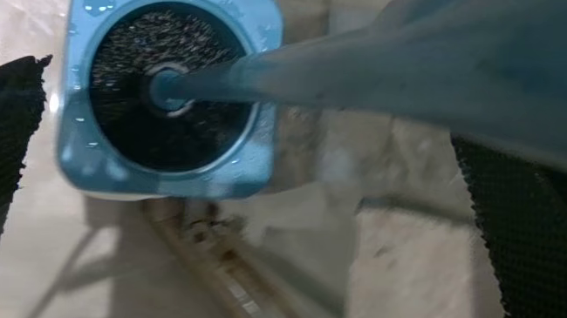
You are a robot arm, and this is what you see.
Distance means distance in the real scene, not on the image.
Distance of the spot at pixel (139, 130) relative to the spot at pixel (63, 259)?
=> They're about 8.3 inches apart.
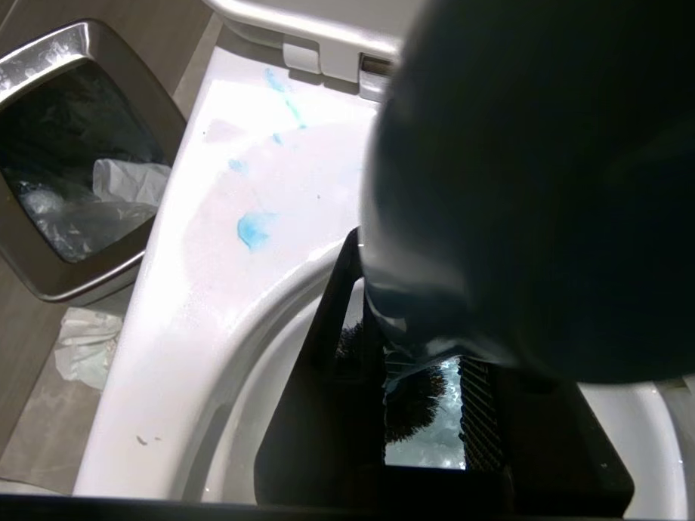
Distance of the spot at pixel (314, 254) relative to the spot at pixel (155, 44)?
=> They're about 23.3 inches apart.
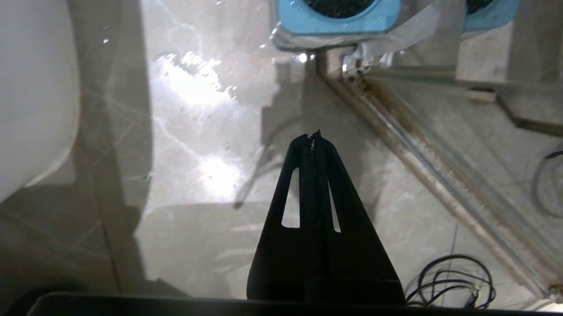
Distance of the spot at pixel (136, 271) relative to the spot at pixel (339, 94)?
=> They're about 16.7 inches apart.
